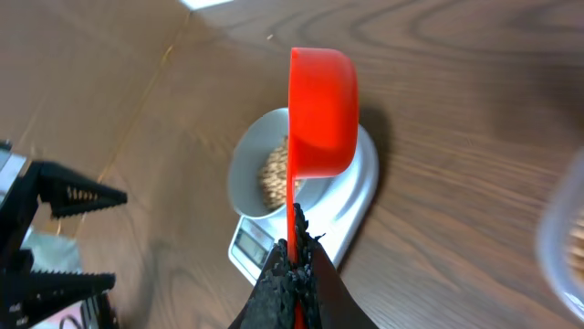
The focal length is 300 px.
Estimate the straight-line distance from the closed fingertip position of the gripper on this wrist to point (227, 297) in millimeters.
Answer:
336

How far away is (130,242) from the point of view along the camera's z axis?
63.9cm

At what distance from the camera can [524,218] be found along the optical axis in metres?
0.217

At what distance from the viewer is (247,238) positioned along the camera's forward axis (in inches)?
14.77

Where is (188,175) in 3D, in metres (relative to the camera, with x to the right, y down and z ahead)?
(-0.195, 0.023, 0.573)

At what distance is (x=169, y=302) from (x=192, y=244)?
0.097 metres

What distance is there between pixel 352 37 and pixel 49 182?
39.4 centimetres

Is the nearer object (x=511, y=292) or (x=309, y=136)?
(x=309, y=136)

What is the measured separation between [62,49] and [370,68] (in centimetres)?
83.5

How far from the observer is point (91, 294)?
0.802 feet

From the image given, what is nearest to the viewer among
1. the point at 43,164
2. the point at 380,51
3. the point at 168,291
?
the point at 43,164

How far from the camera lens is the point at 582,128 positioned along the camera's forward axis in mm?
214

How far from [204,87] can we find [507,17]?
555 mm

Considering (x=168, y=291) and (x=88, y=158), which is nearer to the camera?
(x=168, y=291)

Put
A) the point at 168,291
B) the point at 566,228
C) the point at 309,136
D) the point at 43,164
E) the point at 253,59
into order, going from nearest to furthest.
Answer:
the point at 309,136 < the point at 566,228 < the point at 43,164 < the point at 168,291 < the point at 253,59

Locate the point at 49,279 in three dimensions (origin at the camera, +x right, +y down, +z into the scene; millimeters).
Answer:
(-183, 89, 224)

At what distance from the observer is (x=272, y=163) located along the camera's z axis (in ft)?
1.130

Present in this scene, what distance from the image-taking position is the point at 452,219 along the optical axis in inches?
9.79

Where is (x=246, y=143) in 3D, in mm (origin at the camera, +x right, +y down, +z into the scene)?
(-49, -22, 345)

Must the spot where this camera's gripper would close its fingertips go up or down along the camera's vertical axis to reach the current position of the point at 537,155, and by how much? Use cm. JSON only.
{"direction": "up", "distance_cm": 4.0}

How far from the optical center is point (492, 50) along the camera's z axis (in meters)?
0.276

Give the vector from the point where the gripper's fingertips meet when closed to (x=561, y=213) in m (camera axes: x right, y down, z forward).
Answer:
(0.141, -0.009, 0.057)

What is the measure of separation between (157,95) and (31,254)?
67.0 cm

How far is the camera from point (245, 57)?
0.587 metres

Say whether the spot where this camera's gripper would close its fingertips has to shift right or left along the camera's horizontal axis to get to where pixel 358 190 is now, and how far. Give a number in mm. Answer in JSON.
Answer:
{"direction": "right", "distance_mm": 66}

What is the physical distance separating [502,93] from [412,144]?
8.5 centimetres
